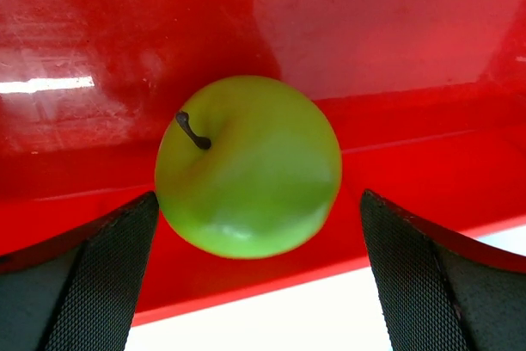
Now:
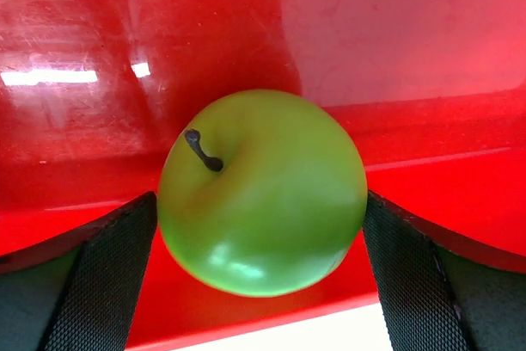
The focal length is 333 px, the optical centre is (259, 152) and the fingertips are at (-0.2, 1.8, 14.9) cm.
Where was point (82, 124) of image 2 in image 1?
[71, 115]
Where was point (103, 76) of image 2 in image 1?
[89, 70]
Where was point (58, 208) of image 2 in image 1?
[50, 197]
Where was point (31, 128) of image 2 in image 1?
[23, 120]
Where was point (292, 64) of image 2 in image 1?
[263, 55]
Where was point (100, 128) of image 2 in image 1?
[88, 119]
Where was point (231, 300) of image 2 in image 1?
[225, 264]
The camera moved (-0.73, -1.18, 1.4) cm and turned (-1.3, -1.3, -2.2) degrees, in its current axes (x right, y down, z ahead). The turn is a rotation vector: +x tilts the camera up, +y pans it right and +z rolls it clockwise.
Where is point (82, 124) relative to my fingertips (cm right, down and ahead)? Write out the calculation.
Same point in image 1: (71, 115)
Lens distortion: small
Without the rotation = (71, 115) rotated by (1.3, 1.3, 2.2) degrees = (82, 101)
Shift in y = 101 - 124 = -23 px
Pixels from centre = 101 - 152 = -51 px
Depth = (focal length × move down - pixels from centre × move ahead) / shift = (333 × (-1.18) - (-51) × 1.4) / (-23) = (-392.94 - (-71.4)) / (-23) = -321.54 / (-23) = 14.0 cm
Right of the camera = (x - centre x) × depth / focal length = (82 - 259) × 14.0 / 333 = -7.4 cm
Down from the camera = (y - centre y) × depth / focal length = (124 - 152) × 14.0 / 333 = -1.2 cm
From the fingertips = (right, down, depth) - fingertips = (-7.4, -1.2, 14.0) - (-0.2, 1.8, 14.9) = (-7.2, -3.0, -0.9) cm
Would the fingertips close on that exact spot? no
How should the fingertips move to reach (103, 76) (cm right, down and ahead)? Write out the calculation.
Same point in image 1: (89, 70)
Lens distortion: small
Without the rotation = (89, 70) rotated by (1.3, 1.3, 2.2) degrees = (101, 57)
Shift in y = 57 - 76 = -19 px
Pixels from centre = 57 - 152 = -95 px
Depth = (focal length × move down - pixels from centre × move ahead) / shift = (333 × (-1.18) - (-95) × 1.4) / (-19) = (-392.94 - (-133)) / (-19) = -259.94 / (-19) = 13.7 cm
Right of the camera = (x - centre x) × depth / focal length = (103 - 259) × 13.7 / 333 = -6.4 cm
Down from the camera = (y - centre y) × depth / focal length = (76 - 152) × 13.7 / 333 = -3.1 cm
From the fingertips = (right, down, depth) - fingertips = (-6.4, -3.1, 13.7) - (-0.2, 1.8, 14.9) = (-6.2, -4.9, -1.2) cm
Would the fingertips close on that exact spot? no
